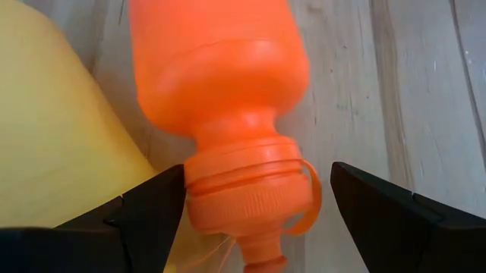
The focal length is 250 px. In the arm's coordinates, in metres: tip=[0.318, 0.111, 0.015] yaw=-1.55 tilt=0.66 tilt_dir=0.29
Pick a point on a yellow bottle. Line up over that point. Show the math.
Yellow bottle: pixel (61, 136)
Going straight down, the gripper lands at: (266, 178)
Gap right in the picture ≈ -0.077 m
Gap up in the picture ≈ 0.014 m
Picture right, in the arm's axes = (cos(yaw), sin(yaw)) = (cos(-1.55), sin(-1.55)) = (0.021, -1.000)
Picture up, in the arm's axes = (-sin(yaw), cos(yaw)) = (1.000, 0.021)
Move = gap right × picture right + gap up × picture up = -0.077 × (0.021, -1.000) + 0.014 × (1.000, 0.021) = (0.012, 0.077) m
New position = tip + move = (0.318, 0.111) + (0.012, 0.077) = (0.330, 0.188) m
Length of the move = √(0.012² + 0.077²) = 0.078 m
Already lined up (within 0.02 m)? 0.078 ≥ 0.02, so no
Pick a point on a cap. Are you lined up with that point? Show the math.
Cap: pixel (247, 189)
Going straight down, the gripper lands at: (266, 178)
Gap right in the picture ≈ -0.004 m
Gap up in the picture ≈ -0.007 m
Picture right, in the arm's axes = (cos(yaw), sin(yaw)) = (cos(-1.55), sin(-1.55)) = (0.021, -1.000)
Picture up, in the arm's axes = (-sin(yaw), cos(yaw)) = (1.000, 0.021)
Move = gap right × picture right + gap up × picture up = -0.004 × (0.021, -1.000) + (-0.007) × (1.000, 0.021) = (-0.007, 0.004) m
New position = tip + move = (0.318, 0.111) + (-0.007, 0.004) = (0.311, 0.115) m
Length of the move = √((-0.007)² + 0.004²) = 0.008 m
Lined up (within 0.02 m)? 0.008 < 0.02, so yes
